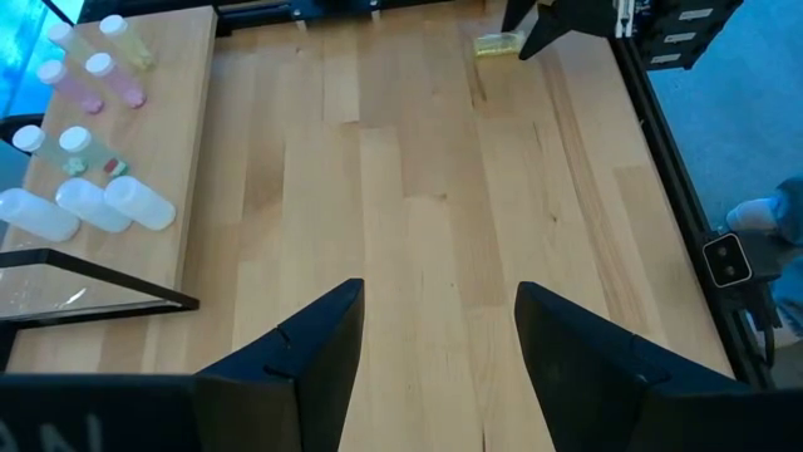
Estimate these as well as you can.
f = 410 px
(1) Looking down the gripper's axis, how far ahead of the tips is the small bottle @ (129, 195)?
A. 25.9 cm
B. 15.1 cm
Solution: A
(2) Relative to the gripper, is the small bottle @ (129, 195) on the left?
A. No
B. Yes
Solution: B
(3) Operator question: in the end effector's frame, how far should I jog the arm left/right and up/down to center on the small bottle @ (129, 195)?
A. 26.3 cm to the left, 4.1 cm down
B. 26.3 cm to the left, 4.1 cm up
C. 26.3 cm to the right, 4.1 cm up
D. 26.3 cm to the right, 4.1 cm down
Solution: A
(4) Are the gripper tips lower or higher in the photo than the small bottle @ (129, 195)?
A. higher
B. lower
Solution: B
